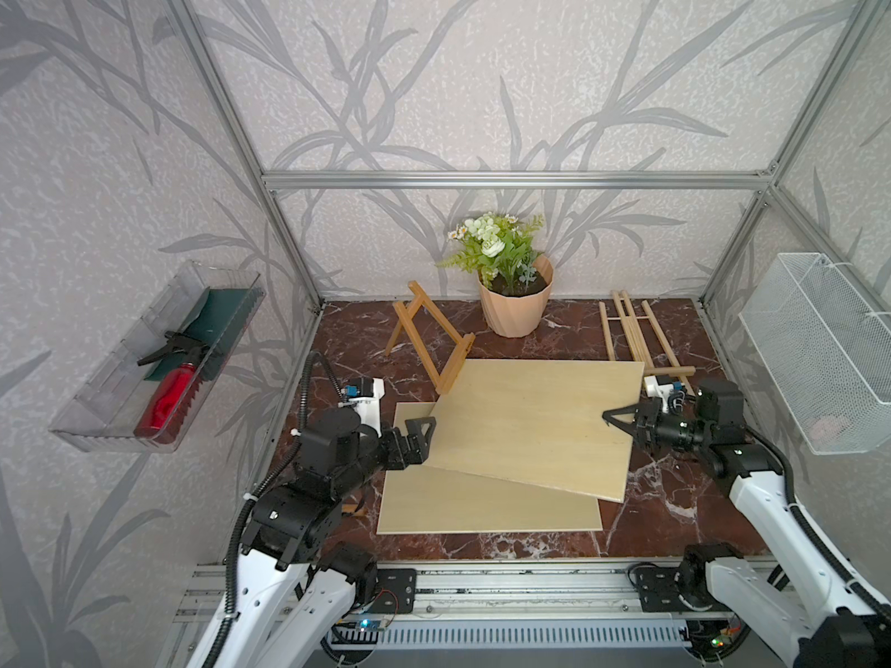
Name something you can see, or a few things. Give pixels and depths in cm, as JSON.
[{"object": "white wire mesh basket", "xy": [858, 391], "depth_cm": 61.6}, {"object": "pink item in basket", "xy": [822, 427], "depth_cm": 72.7}, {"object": "green dustpan", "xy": [225, 318], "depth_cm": 69.4}, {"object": "pink flower pot", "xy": [515, 307], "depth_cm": 101.3}, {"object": "aluminium base rail", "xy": [588, 608], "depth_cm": 73.7}, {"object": "green artificial plant", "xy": [498, 246], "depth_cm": 92.2}]
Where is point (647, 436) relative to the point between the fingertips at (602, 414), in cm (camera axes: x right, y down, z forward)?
5.5, 2.2, -7.4
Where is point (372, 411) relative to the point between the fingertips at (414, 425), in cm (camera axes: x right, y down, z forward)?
-4.5, -4.2, -9.1
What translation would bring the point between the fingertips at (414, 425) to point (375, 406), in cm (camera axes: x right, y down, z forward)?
-4.0, -4.9, -9.0
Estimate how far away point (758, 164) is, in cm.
95.2
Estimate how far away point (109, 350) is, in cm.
60.5
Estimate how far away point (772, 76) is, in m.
0.819
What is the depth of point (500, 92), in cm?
83.8
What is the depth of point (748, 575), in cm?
60.0
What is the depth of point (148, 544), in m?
0.680
